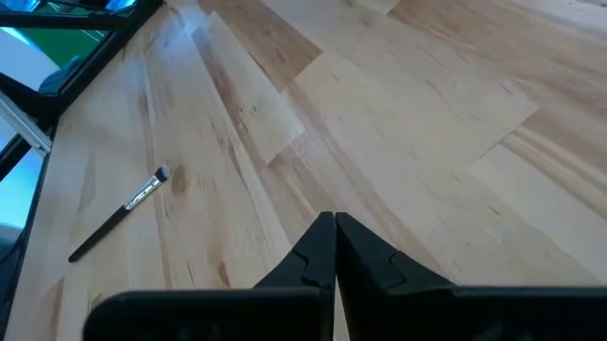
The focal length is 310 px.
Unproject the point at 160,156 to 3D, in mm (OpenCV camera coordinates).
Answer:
(-138, -14, 287)

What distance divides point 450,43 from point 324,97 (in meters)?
0.08

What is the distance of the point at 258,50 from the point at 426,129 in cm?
18.3

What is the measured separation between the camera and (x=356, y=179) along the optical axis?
159 mm

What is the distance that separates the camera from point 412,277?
0.06 m

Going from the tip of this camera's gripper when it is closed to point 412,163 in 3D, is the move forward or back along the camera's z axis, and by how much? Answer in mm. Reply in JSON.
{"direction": "forward", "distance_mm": 37}

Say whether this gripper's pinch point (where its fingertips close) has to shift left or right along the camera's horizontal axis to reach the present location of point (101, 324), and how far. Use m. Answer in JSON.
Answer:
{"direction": "left", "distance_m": 0.034}

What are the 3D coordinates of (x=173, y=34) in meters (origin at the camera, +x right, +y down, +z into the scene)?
(-0.189, -0.192, 0.428)

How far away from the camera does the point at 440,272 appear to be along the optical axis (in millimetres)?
119

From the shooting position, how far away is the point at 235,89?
26.6 centimetres

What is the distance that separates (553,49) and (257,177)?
0.543 ft

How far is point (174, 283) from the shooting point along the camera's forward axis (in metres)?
0.20

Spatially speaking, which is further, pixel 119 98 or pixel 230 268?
pixel 119 98

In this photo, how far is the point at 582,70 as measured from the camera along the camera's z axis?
12.3cm

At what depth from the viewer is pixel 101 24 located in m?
0.52

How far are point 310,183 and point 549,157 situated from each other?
0.354 ft

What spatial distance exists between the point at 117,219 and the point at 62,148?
1.011 ft

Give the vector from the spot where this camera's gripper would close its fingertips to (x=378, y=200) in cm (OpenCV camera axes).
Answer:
(2.3, -0.5, 3.7)

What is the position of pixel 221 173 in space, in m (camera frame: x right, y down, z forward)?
(-0.063, 0.002, 0.224)

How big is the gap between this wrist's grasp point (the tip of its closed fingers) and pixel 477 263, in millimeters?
54

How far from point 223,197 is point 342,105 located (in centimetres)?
10.1

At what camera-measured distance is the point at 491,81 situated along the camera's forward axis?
0.14 m

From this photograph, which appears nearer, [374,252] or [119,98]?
[374,252]

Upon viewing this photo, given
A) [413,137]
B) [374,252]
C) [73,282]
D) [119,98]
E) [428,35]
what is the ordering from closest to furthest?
[374,252], [413,137], [428,35], [73,282], [119,98]

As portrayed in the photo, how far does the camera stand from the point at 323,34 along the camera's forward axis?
231mm

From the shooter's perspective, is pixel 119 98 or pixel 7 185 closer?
pixel 119 98

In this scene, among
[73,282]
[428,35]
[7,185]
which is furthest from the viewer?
[7,185]
